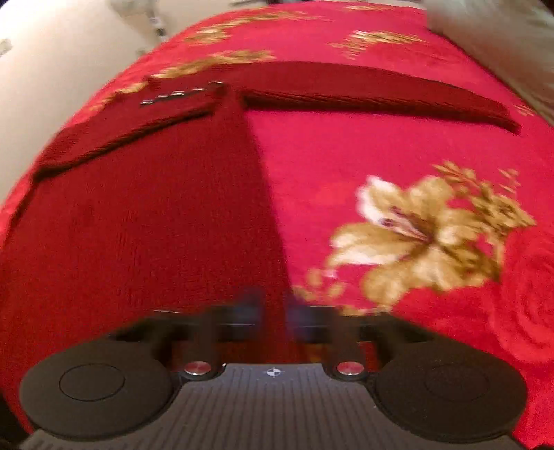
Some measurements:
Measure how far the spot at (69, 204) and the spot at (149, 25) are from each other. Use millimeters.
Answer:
2076 mm
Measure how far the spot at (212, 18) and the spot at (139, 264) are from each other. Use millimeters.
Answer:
1482 mm
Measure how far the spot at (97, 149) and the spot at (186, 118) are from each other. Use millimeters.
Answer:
156 mm
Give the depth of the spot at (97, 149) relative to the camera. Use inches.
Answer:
12.5 in
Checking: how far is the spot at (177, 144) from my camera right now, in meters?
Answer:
0.280 m
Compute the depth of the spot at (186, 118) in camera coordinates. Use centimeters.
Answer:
31.1 cm
